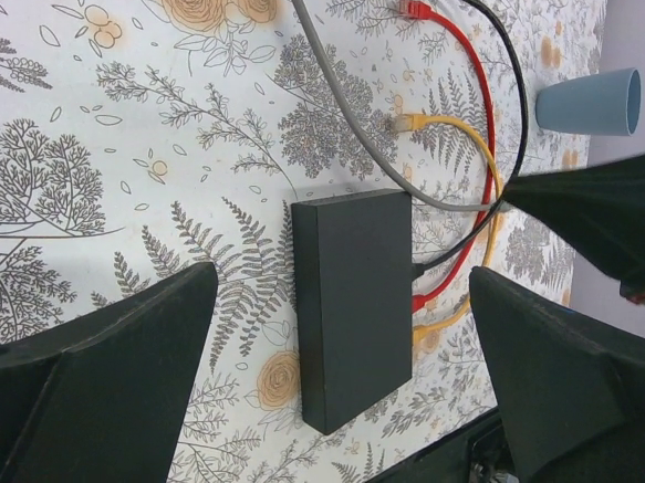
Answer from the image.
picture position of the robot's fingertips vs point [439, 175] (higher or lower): Lower
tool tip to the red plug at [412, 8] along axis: 0.271 m
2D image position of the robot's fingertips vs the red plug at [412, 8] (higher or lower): Lower
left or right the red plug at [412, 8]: Right
